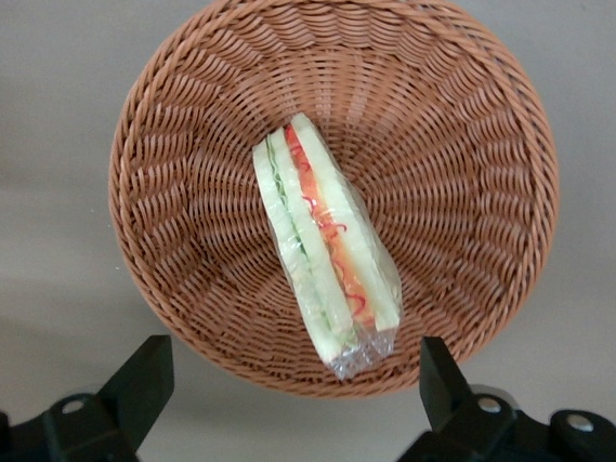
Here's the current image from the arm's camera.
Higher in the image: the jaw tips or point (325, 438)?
The jaw tips.
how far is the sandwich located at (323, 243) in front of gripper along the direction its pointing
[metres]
Roughly 0.077 m.
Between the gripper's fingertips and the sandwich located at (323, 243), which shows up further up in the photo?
The sandwich located at (323, 243).
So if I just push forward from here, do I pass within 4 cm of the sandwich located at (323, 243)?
Yes.
